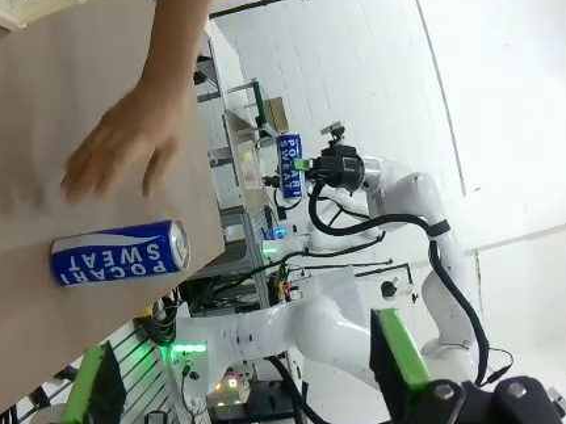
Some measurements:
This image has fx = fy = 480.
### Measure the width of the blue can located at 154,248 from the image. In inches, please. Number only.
1.9

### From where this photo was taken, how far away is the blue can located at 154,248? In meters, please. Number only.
0.428

